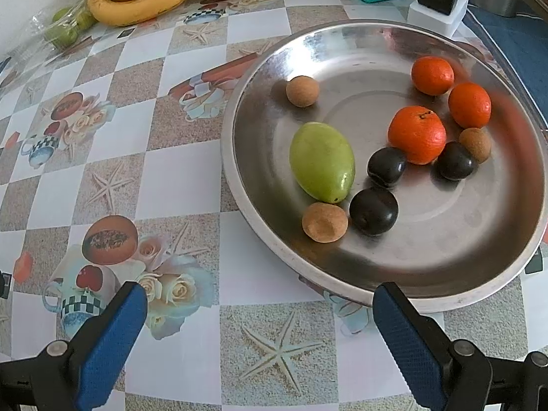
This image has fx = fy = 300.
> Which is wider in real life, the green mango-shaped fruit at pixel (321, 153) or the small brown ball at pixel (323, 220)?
the green mango-shaped fruit
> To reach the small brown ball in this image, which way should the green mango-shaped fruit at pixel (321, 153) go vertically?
down
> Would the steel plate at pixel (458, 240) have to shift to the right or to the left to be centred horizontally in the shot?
left
